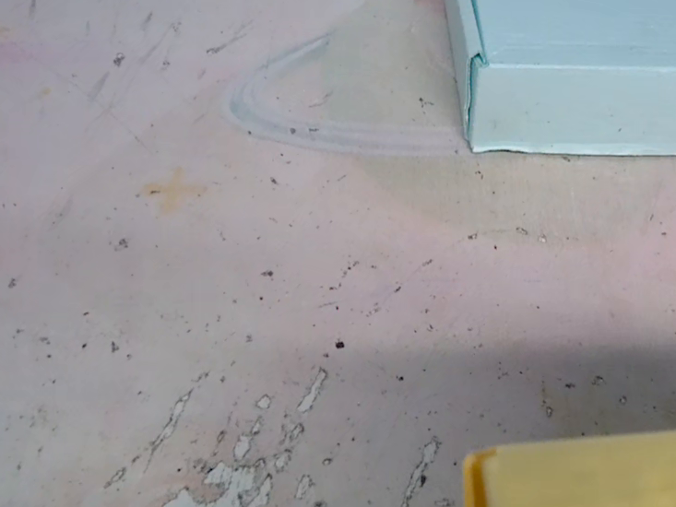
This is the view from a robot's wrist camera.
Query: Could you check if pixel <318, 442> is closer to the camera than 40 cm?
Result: Yes.
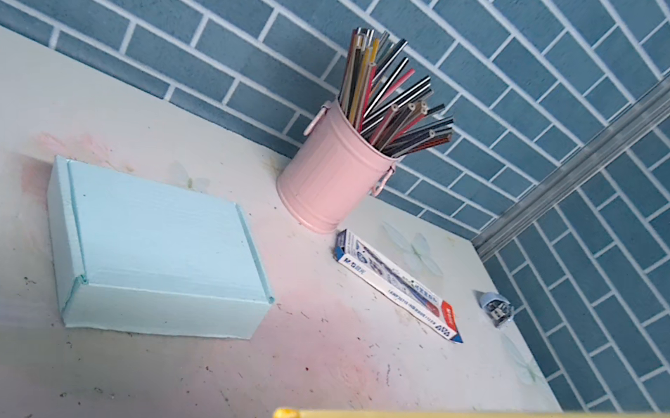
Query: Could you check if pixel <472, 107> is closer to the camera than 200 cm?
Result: Yes.
